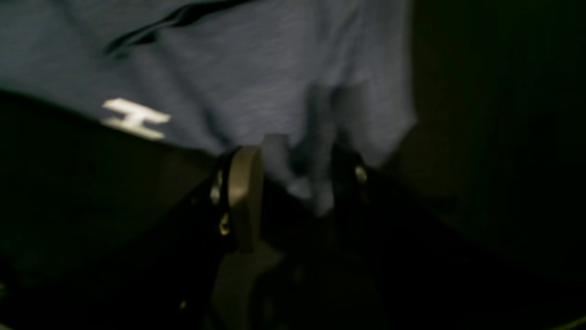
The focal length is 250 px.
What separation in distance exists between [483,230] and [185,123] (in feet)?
0.793

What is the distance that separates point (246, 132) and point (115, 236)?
4.70 inches

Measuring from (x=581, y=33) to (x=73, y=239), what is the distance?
1.417ft

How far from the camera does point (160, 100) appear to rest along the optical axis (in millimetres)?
176

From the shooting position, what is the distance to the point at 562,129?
0.663 feet

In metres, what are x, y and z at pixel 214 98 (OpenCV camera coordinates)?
(-0.056, -0.047, 0.179)

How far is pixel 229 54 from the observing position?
180 mm

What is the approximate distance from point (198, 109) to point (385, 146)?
13.9cm

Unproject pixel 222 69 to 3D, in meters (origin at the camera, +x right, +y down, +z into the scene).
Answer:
(-0.051, -0.068, 0.180)

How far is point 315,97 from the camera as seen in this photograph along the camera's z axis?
184 millimetres

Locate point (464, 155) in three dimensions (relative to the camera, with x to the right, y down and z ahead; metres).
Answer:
(0.134, -0.008, 0.195)

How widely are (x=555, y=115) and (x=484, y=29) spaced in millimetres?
92

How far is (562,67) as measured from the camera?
20.3cm

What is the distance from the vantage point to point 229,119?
0.180 metres

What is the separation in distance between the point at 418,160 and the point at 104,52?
0.242 m

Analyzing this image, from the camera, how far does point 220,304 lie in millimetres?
183

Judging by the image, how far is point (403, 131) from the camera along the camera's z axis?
191 mm

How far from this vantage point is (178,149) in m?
0.181
